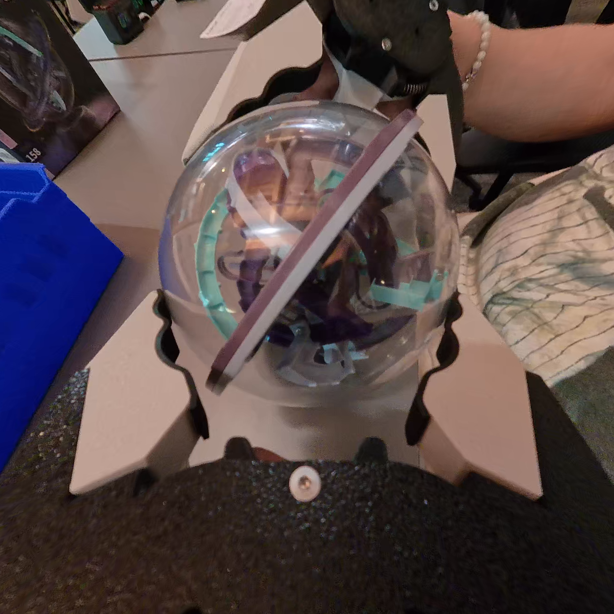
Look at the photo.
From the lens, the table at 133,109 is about 0.421 m away.
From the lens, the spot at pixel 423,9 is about 0.146 m away.
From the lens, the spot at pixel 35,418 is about 0.223 m away.
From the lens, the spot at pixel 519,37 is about 0.227 m away.
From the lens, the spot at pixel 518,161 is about 0.320 m away.
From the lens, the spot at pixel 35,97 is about 0.326 m away.
